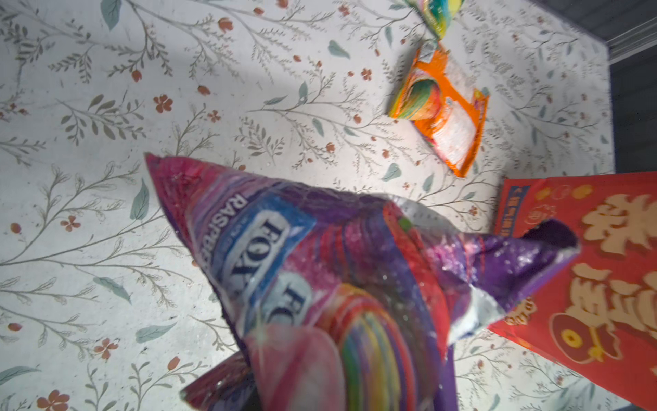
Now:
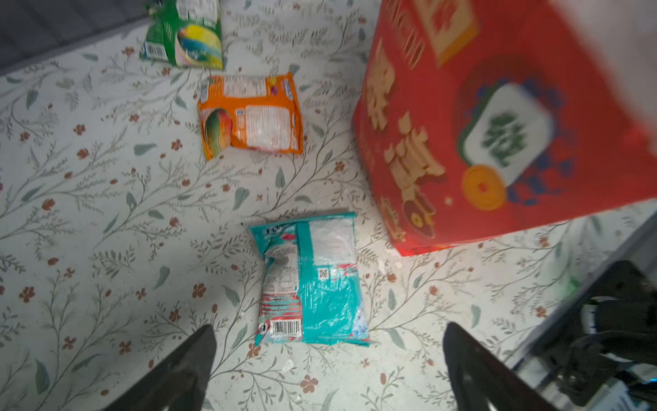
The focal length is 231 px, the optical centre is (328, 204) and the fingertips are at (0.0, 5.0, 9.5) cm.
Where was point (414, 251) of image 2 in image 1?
[505, 335]
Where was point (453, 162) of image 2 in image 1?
out of view
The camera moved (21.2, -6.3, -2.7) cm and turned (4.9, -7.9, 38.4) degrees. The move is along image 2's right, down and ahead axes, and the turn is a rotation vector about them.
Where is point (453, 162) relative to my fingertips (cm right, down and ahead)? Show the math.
In image 1: out of view, so can't triangulate
Depth by eye ≈ 14.8 cm
Right of the camera = (x - centre x) * depth / focal length = (453 - 328) * 14.8 / 231 = 8.0 cm
Down from the camera = (y - centre y) * depth / focal length = (162 - 204) * 14.8 / 231 = -2.7 cm
From the fingertips = (right, down, depth) - fingertips = (8.0, -2.7, 14.8) - (0.0, 5.0, 9.5) = (8.0, -7.7, 5.3) cm
Between the fingers? no
